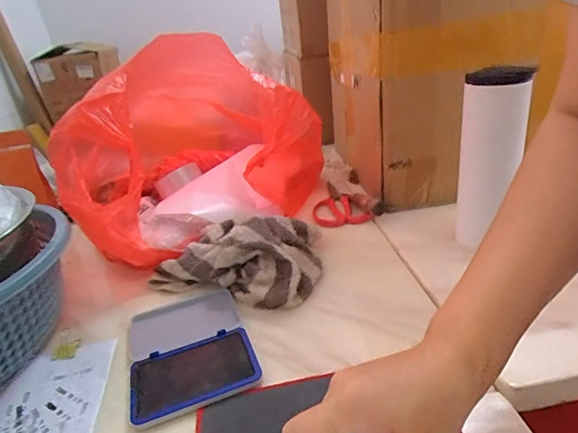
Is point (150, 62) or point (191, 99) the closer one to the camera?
point (150, 62)

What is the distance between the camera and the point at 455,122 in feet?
1.93

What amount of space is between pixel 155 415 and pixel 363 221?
16.11 inches

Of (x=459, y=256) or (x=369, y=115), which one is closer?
(x=459, y=256)

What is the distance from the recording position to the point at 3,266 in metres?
0.44

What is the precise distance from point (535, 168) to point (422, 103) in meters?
0.30

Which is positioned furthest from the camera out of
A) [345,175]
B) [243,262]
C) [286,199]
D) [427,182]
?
[345,175]

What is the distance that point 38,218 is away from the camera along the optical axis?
51.4cm

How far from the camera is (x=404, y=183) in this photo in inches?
24.84

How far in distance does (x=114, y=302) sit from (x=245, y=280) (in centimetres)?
17.9

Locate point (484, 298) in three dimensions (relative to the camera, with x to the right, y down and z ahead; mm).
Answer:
(129, 54, 271)

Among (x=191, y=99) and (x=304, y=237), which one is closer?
(x=304, y=237)

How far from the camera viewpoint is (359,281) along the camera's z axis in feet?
1.68

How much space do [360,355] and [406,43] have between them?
0.40 meters

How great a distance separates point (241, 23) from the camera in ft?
3.71

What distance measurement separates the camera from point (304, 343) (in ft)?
1.40

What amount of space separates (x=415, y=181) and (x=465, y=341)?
40.4cm

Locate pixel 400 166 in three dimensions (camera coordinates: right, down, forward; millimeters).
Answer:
(168, -75, 620)

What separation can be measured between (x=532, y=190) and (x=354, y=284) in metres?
0.26

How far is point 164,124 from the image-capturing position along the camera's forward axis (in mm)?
821

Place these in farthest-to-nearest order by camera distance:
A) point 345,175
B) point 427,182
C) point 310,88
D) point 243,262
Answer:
point 310,88 → point 345,175 → point 427,182 → point 243,262

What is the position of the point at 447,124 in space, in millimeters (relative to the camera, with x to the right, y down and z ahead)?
(227, -132, 590)

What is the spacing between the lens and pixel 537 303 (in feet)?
0.88
